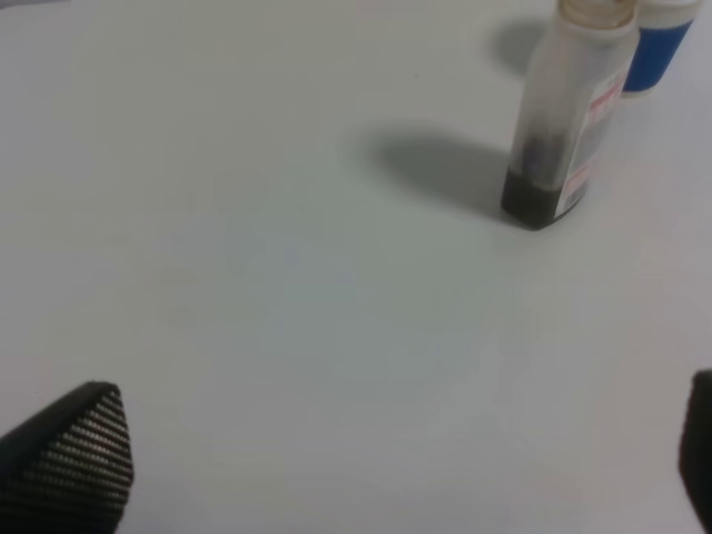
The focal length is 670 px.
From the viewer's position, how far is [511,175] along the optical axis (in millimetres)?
410

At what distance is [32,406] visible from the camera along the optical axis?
0.345 meters

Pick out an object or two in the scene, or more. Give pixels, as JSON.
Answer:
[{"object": "blue-sleeved cup", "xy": [658, 50]}, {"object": "bottle", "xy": [562, 121]}]

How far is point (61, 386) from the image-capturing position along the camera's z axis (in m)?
0.352
